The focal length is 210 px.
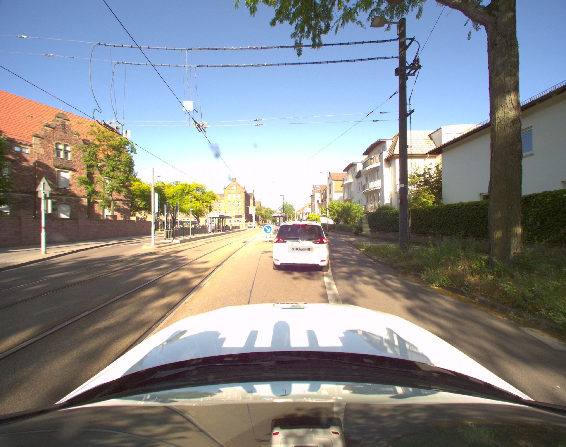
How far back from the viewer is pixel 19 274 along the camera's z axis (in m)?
7.05

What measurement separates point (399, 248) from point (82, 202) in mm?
43118

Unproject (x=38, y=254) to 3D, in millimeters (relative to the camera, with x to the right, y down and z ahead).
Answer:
(-13220, 1692, 11272)

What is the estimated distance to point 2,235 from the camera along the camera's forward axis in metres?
14.0

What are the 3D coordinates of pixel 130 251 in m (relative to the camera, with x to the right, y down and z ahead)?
(-9.50, 1.74, 12.85)

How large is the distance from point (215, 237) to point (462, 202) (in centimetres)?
2381

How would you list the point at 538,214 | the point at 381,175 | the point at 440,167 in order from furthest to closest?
the point at 381,175 > the point at 440,167 > the point at 538,214

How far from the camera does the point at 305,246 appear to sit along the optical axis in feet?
21.6

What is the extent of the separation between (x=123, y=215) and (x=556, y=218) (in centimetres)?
4847

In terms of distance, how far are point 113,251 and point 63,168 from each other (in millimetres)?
29324

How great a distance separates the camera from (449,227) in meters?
10.1

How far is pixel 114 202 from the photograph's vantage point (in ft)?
119

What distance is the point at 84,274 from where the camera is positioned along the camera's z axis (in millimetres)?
6970

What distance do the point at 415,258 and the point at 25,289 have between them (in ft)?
34.5

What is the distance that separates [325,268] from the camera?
636 centimetres

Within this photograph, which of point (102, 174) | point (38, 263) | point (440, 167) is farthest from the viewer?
point (102, 174)

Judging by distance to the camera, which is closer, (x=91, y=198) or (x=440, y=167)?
(x=440, y=167)

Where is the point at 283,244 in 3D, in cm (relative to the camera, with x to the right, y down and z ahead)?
(-11, 67, 647)

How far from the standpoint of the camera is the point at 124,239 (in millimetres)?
23433

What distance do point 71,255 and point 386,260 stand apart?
621 inches

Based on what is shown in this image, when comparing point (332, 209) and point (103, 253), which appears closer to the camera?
point (103, 253)

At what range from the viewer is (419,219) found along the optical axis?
479 inches

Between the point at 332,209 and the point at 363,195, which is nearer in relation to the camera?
the point at 363,195
